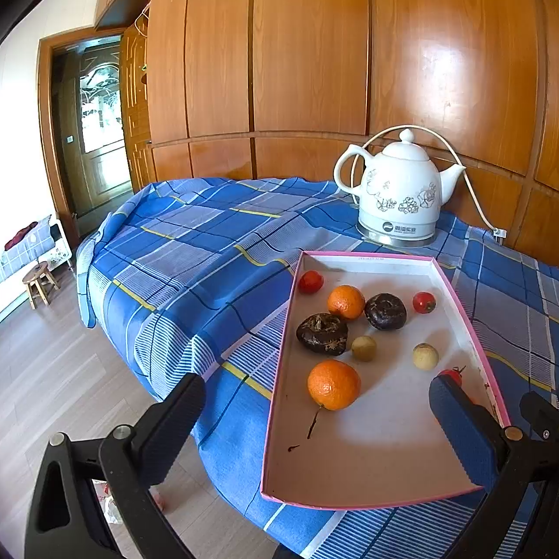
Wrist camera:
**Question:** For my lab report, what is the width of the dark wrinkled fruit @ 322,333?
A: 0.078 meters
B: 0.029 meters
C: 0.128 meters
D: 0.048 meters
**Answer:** D: 0.048 meters

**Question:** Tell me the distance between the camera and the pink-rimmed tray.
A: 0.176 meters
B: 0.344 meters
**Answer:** A: 0.176 meters

